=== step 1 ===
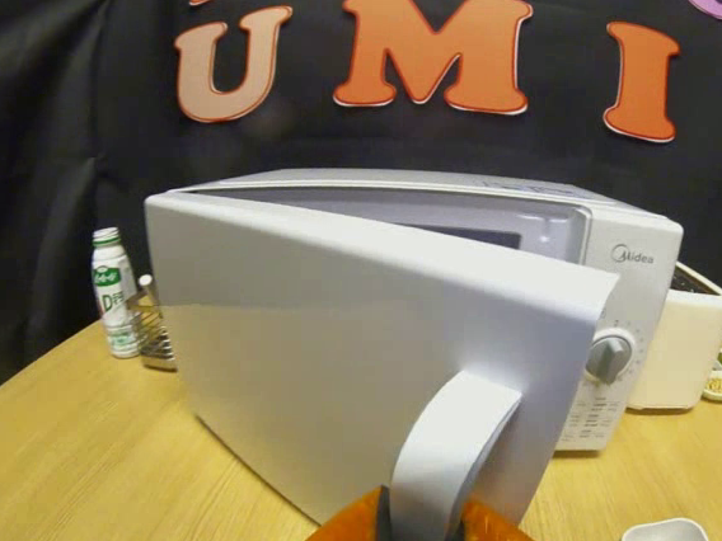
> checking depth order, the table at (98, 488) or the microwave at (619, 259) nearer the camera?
microwave
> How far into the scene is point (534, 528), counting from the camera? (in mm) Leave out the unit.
235
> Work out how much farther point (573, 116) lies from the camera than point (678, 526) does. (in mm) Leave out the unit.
453
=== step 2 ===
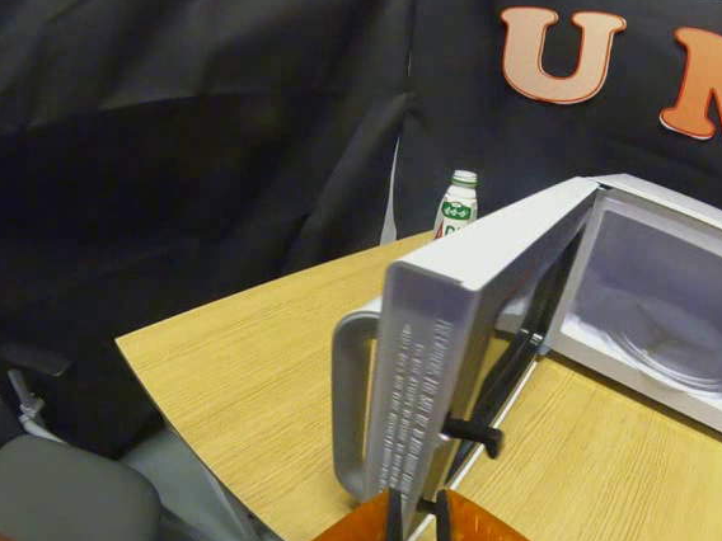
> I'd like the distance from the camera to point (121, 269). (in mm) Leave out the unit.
785
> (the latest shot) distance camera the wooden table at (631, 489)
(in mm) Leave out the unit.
273
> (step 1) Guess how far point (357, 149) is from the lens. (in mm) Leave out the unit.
747
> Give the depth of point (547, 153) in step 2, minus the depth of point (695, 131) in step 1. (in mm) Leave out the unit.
300
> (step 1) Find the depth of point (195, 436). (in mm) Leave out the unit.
351
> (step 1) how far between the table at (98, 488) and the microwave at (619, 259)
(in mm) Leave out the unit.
479
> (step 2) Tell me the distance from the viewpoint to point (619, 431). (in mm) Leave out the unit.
343
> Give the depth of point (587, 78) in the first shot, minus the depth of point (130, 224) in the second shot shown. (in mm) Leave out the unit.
-170
